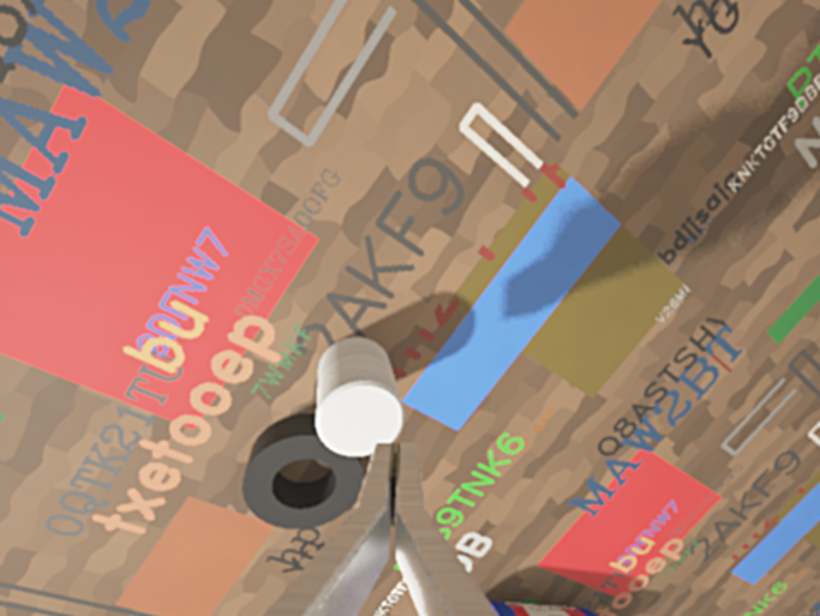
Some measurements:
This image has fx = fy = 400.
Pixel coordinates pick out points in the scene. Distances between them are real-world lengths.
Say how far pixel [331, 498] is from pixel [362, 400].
8.2 centimetres.
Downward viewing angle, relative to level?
67°.
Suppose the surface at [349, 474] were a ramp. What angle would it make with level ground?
0°.
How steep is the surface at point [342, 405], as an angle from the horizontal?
0°.
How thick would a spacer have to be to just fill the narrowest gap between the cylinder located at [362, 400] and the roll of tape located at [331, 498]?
1.3 centimetres.
